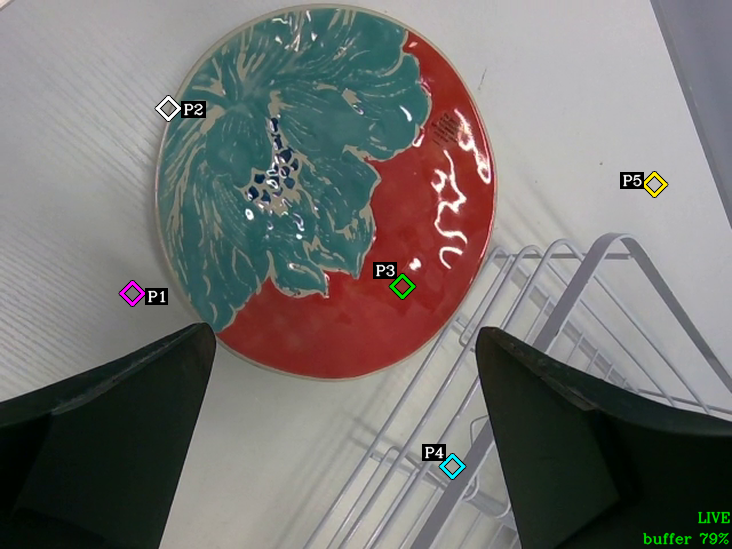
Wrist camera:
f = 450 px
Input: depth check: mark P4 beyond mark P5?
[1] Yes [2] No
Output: [2] No
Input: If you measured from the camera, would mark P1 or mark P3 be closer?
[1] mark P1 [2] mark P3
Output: [1] mark P1
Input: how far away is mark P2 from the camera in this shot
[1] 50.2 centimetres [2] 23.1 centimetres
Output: [2] 23.1 centimetres
